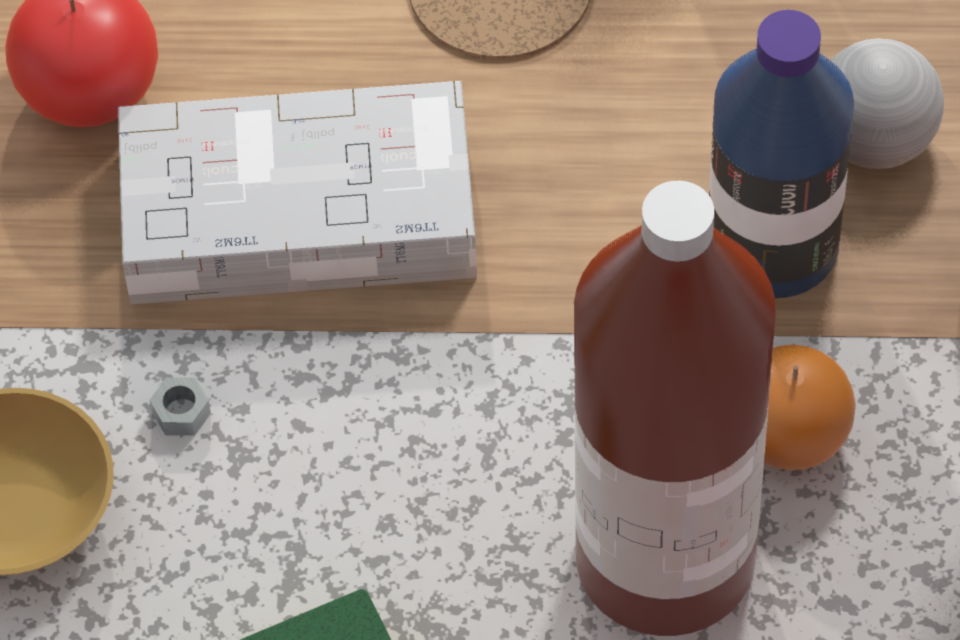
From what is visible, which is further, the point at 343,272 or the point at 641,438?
the point at 343,272

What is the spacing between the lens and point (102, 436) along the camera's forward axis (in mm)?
1831

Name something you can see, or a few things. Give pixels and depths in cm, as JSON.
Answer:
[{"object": "ball", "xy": [890, 102], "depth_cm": 188.0}, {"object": "bottle", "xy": [783, 153], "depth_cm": 178.3}]

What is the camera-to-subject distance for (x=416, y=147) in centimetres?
189.8

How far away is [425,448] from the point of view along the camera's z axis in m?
1.85

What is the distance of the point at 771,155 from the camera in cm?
178.5

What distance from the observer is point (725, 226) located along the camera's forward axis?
1.86 meters

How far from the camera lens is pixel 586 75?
1968 mm

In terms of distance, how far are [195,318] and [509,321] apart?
0.16 metres

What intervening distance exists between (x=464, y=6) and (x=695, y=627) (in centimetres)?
38.7

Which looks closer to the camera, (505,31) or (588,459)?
(588,459)

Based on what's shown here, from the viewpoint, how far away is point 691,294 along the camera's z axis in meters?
1.57

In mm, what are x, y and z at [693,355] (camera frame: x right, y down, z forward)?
(91, 15, 1589)

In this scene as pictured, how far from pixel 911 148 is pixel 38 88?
17.63 inches

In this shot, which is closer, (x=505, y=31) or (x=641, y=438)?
(x=641, y=438)

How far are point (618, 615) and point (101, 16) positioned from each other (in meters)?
0.41

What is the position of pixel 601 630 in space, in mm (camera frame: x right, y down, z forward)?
(59, 150, 1800)

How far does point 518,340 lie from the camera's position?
1.89 metres
